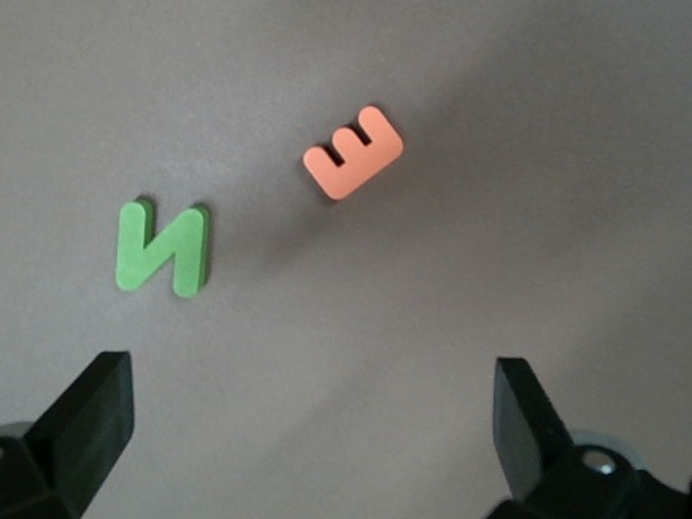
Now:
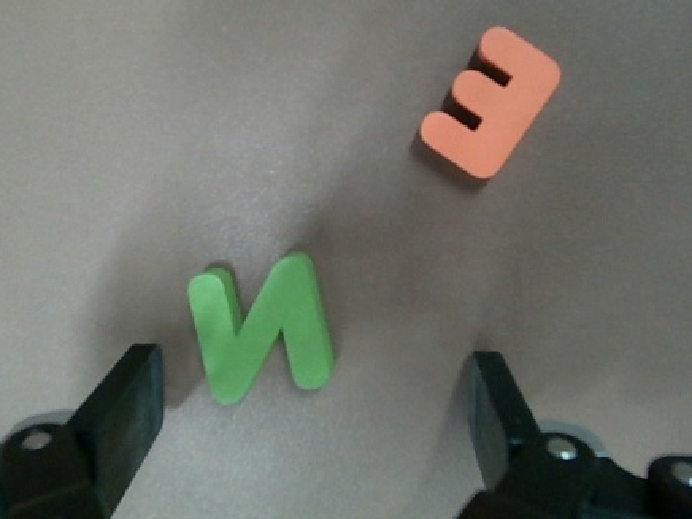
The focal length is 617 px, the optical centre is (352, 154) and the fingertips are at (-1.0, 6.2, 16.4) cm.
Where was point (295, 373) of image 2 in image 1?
[175, 283]
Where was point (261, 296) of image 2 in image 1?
[168, 228]
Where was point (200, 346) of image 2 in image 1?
[118, 248]
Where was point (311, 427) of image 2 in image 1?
[177, 321]
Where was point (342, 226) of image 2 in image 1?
[235, 200]
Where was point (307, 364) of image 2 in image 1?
[184, 280]
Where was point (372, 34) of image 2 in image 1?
[294, 80]
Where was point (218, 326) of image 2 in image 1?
[134, 238]
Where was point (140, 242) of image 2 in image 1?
[97, 166]
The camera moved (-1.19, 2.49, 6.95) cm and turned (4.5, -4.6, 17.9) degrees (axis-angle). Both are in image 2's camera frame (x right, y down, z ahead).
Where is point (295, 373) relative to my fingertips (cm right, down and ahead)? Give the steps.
Same point in image 1: (175, 283)
Lens distortion: small
Without the rotation = (175, 283) rotated by (-4.5, 4.6, -17.9) degrees = (279, 372)
Parallax in x = 279 - 295 = -16 px
Pixels from centre = 279 - 352 = -73 px
Depth = (focal length * move right - pixels from centre * move ahead) / parallax = (617 * (-1.19) - (-73) * 6.95) / (-16) = (-734.23 - (-507.35)) / (-16) = -226.88 / (-16) = 14.2 cm
Right of the camera = (x - centre x) * depth / focal length = (295 - 352) * 14.2 / 617 = -1.3 cm
Down from the camera = (y - centre y) * depth / focal length = (373 - 154) * 14.2 / 617 = 5.0 cm
Offset = (right, down, depth) - fingertips = (-1.3, 5.0, 14.2) - (-1.0, 6.2, 16.4) = (-0.3, -1.2, -2.2) cm
Between the fingers? maybe
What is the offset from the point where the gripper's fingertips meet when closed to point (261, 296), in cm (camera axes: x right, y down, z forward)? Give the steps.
Same point in image 1: (168, 228)
Lens distortion: small
Without the rotation = (168, 228) rotated by (-4.5, 4.6, -17.9) degrees = (256, 321)
Parallax in y = 321 - 296 = 25 px
Pixels from centre = 321 - 154 = 167 px
Depth = (focal length * move down - pixels from centre * move ahead) / parallax = (617 * 2.49 - 167 * 6.95) / 25 = (1536.33 - 1160.65) / 25 = 375.68 / 25 = 15.0 cm
Right of the camera = (x - centre x) * depth / focal length = (261 - 352) * 15.0 / 617 = -2.2 cm
Down from the camera = (y - centre y) * depth / focal length = (296 - 154) * 15.0 / 617 = 3.5 cm
Offset = (right, down, depth) - fingertips = (-2.2, 3.5, 15.0) - (-1.0, 6.2, 16.4) = (-1.2, -2.7, -1.4) cm
Between the fingers? no
